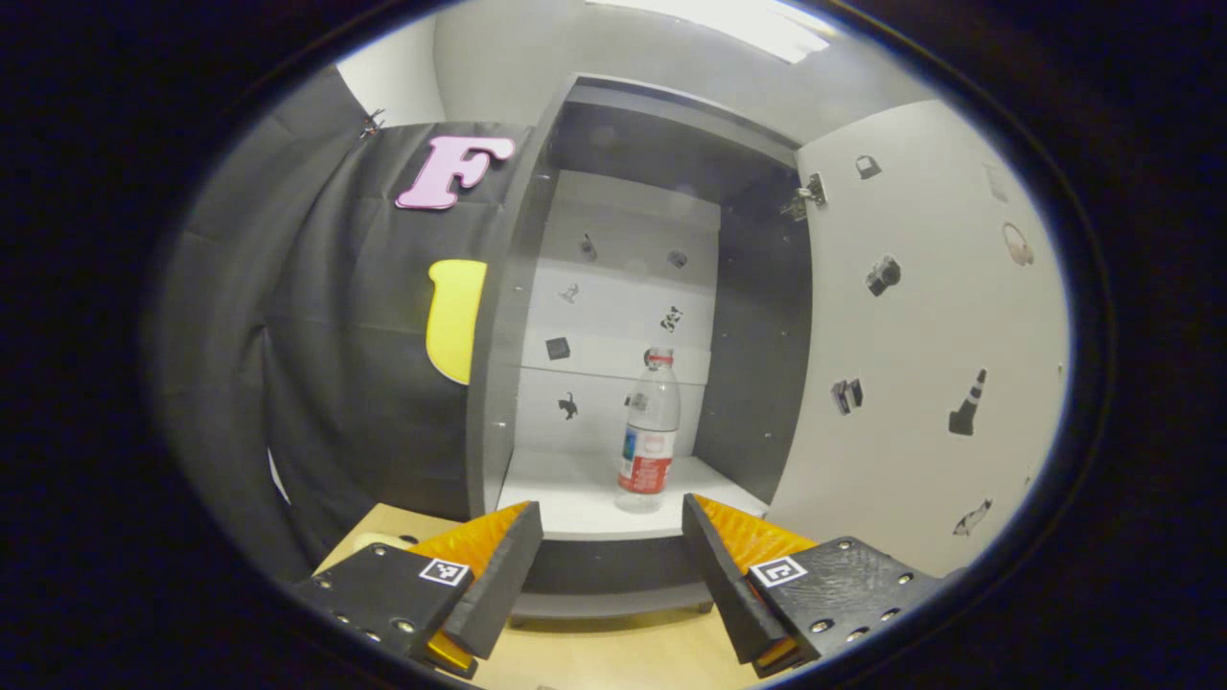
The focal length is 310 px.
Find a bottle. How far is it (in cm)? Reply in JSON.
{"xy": [654, 415], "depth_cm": 34.3}
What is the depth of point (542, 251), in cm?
54.5
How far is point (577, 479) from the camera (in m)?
0.440
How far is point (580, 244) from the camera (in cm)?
56.0
